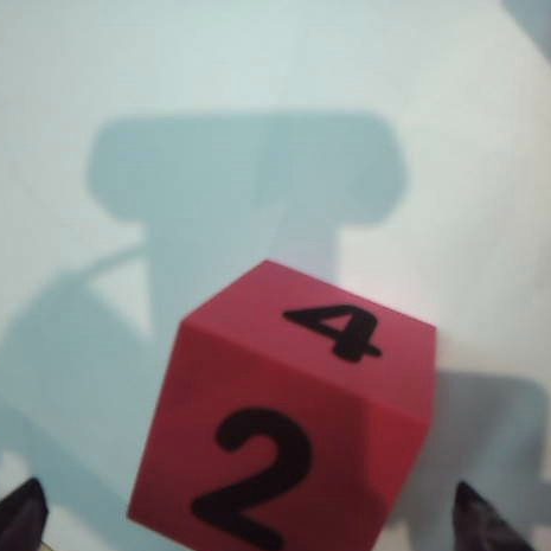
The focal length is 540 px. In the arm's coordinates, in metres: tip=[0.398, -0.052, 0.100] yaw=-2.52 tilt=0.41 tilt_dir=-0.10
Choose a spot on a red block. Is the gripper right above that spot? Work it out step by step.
Red block: pixel (282, 416)
Spot straight below the gripper: (268, 467)
Offset right in the picture ≈ 0.003 m
Offset up in the picture ≈ 0.011 m
Picture right, in the arm's axes = (cos(yaw), sin(yaw)) = (cos(-2.52), sin(-2.52)) = (-0.813, -0.582)
Picture up, in the arm's axes = (-sin(yaw), cos(yaw)) = (0.582, -0.813)
Move = offset right · picture right + offset up · picture up = 0.003 · (-0.813, -0.582) + 0.011 · (0.582, -0.813) = (0.004, -0.011) m
Target = tip + move = (0.398, -0.052) + (0.004, -0.011) = (0.402, -0.063) m
Distance to move = √(0.004² + (-0.011)²) = 0.012 m
Lined up (within 0.02 m)? 0.012 < 0.02, so yes
